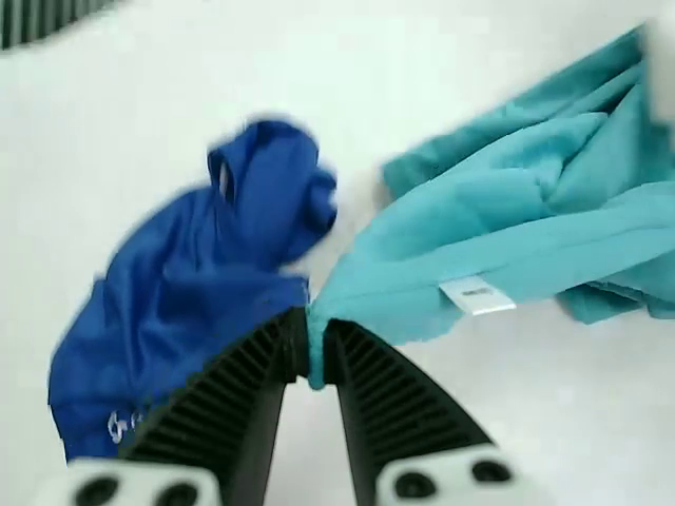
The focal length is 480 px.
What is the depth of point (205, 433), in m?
0.086
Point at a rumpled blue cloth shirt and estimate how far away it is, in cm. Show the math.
Pixel: (190, 285)
Edges: (60, 435), (318, 163)
Size in the image = sqrt((318 - 60)^2 + (435 - 163)^2) = 375 px
Actual size ≈ 26.1 cm
Distance = focal length * actual size / size in the image = 480 * 26.1 / 375 = 33.4 cm
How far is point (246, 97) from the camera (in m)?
0.377
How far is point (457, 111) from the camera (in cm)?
31.3
